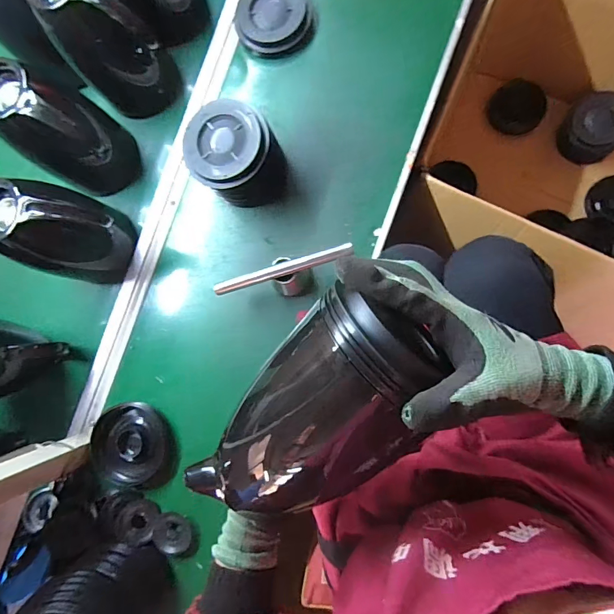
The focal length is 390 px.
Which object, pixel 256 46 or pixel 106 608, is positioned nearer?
pixel 106 608

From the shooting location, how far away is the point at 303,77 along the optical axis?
617 millimetres

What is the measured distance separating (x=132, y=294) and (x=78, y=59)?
1.124ft

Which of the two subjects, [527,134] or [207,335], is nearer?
[207,335]

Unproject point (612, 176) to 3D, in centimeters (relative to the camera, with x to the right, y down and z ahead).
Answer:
(68.8, -29.4, 87.0)

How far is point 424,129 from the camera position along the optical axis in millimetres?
586

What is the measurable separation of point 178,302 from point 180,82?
0.366 meters

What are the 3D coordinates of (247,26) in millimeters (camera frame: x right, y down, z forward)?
(-92, -439, 605)

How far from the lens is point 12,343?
0.573m

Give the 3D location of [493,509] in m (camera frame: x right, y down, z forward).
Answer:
(0.181, 0.196, 0.374)

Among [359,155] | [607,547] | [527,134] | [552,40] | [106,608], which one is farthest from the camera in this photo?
[527,134]

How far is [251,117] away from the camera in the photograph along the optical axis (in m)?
0.513

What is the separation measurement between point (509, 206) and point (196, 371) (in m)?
0.887

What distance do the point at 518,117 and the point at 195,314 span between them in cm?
87.1

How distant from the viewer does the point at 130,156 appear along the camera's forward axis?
647mm

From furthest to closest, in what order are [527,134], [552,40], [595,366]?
[527,134] → [552,40] → [595,366]

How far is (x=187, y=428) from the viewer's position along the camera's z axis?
60.7 cm

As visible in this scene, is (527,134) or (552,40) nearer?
(552,40)

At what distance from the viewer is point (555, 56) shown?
0.805 m

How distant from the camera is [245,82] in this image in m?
0.623

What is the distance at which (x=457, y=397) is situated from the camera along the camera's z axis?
21.8 centimetres

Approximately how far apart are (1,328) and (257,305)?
1.228 ft

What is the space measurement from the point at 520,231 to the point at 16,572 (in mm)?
922
